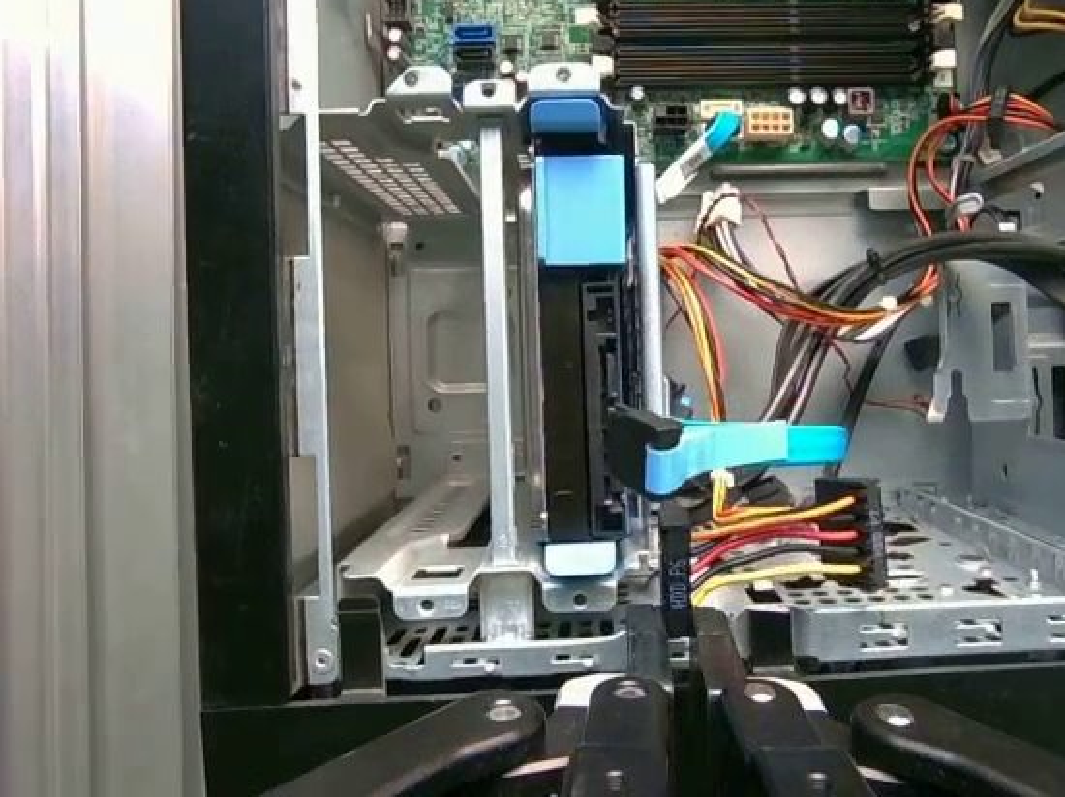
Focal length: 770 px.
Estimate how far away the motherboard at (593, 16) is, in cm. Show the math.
Actual size ≈ 22.8 cm
Edge pixels: (384, 16), (934, 16)
Size in pixels = 934 − 384 = 550 px
Depth = focal length × actual size / size in pixels = 770 × 22.8 / 550 = 31.9 cm
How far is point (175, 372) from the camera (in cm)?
33.6
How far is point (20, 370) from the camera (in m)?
0.333
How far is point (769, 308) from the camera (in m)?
0.282
